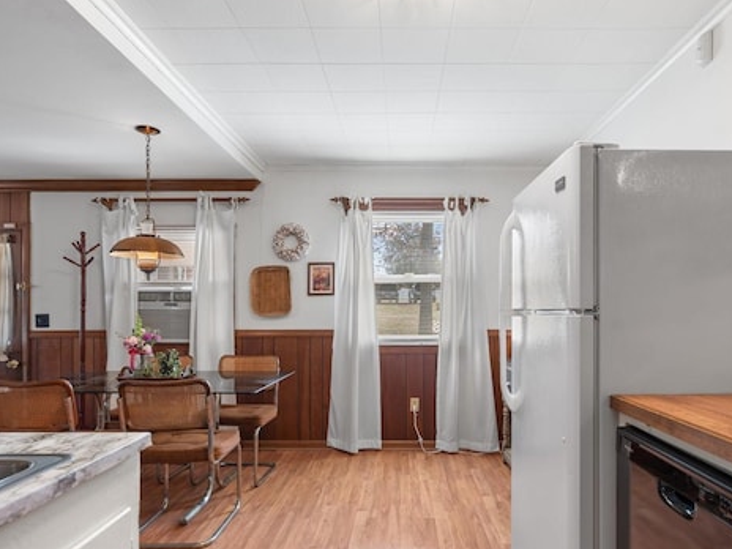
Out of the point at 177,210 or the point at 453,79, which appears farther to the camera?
the point at 177,210

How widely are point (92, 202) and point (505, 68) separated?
3.77 metres

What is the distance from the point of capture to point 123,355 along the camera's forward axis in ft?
14.7

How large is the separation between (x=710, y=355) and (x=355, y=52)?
2.04 meters

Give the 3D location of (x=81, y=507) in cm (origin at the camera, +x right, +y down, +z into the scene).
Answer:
(-55, 45, 98)

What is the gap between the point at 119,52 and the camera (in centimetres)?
236

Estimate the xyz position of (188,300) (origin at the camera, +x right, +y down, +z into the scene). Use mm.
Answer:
(-1556, 244, 4592)

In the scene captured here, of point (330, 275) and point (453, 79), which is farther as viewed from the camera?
point (330, 275)

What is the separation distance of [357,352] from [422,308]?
0.71 metres

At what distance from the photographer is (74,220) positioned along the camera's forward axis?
4.72 meters

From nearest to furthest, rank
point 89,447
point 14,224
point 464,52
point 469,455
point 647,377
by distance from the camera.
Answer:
point 89,447
point 647,377
point 464,52
point 469,455
point 14,224

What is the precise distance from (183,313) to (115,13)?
277 centimetres

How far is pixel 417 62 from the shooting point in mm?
2640

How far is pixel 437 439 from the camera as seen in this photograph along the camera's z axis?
13.5 feet

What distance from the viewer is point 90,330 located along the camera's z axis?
4.62 metres

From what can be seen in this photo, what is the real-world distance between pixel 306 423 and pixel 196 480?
105cm

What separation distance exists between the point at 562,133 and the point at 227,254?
2861 millimetres

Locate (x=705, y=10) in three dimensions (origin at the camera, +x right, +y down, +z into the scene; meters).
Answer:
(1.42, -1.10, 2.12)

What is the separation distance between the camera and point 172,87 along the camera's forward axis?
2842 millimetres

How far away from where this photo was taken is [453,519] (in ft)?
9.01

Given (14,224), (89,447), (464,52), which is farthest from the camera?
(14,224)

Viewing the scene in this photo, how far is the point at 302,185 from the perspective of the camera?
14.8 feet

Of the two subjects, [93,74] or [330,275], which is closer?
[93,74]
